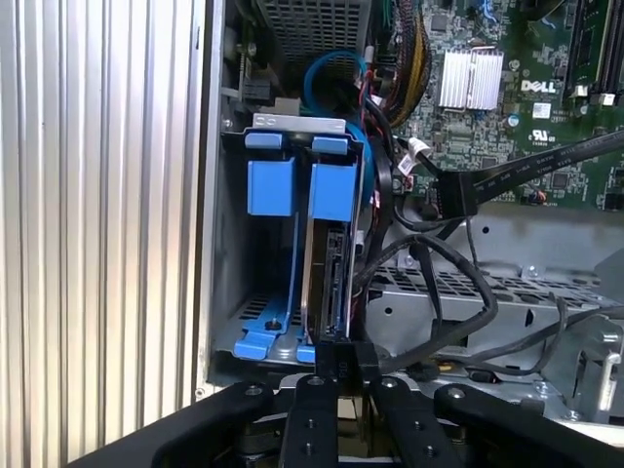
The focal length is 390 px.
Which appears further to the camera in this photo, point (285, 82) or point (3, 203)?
point (3, 203)

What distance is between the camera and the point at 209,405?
0.332 feet

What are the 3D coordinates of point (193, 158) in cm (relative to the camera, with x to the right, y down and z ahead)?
(-10.6, -7.1, 34.2)

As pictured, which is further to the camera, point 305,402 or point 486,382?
point 486,382

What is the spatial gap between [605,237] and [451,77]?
0.613 feet

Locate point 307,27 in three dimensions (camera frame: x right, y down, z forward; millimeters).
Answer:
(-3, -108, 196)

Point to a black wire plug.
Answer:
(348,353)

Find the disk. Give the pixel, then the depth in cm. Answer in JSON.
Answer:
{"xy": [328, 277], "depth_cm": 19.4}

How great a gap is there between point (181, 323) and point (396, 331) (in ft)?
0.704

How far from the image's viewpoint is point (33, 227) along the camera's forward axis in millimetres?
357

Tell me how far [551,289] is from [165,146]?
0.339 m

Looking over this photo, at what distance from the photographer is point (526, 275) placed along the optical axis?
327 mm

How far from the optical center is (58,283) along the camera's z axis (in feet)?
1.186

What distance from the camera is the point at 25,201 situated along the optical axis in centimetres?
35.5

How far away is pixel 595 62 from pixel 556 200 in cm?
10.1

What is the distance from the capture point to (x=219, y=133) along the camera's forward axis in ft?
0.575

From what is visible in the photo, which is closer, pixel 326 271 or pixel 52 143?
pixel 326 271

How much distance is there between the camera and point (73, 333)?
36.7cm

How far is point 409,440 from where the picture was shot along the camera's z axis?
0.267ft
